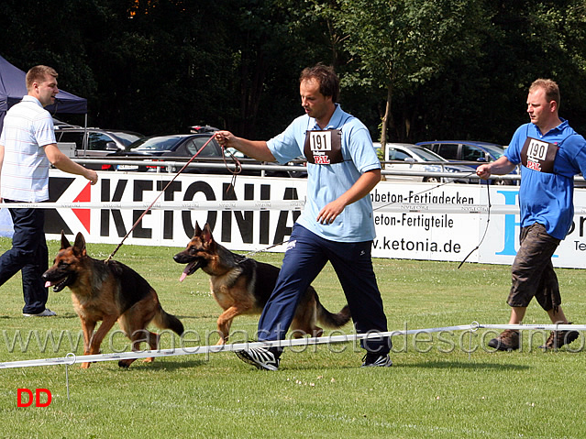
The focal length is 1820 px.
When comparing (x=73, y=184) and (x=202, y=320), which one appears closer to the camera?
(x=202, y=320)

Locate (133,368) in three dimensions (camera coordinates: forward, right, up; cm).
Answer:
(1261, -110, -103)

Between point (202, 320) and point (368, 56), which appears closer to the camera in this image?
point (202, 320)

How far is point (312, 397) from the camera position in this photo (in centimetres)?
1070

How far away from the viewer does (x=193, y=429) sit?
9.09 metres

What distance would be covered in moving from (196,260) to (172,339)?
72 cm

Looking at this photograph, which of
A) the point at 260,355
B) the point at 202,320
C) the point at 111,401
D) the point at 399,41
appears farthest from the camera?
the point at 399,41

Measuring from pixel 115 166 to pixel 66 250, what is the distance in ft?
95.5

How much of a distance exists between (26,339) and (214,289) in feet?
5.25

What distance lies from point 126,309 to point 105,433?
4231mm

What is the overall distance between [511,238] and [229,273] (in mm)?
14581

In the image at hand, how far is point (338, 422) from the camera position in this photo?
9.48m

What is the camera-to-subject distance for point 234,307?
1499 centimetres

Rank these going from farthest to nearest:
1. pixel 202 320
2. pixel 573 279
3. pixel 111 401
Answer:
pixel 573 279 → pixel 202 320 → pixel 111 401

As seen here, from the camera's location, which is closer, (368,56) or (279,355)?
(279,355)

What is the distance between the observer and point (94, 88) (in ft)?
250

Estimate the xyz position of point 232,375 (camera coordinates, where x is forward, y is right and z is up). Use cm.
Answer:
(1220, -41, -104)

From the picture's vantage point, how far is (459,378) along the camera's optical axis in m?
12.0

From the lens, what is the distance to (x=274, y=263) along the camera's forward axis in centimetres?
2855

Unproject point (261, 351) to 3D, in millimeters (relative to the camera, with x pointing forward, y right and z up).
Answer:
(12289, -210, -891)

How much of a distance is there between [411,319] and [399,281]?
7.60 metres

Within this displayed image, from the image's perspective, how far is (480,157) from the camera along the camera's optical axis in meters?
61.7

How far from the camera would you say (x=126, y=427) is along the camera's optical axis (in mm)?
9109
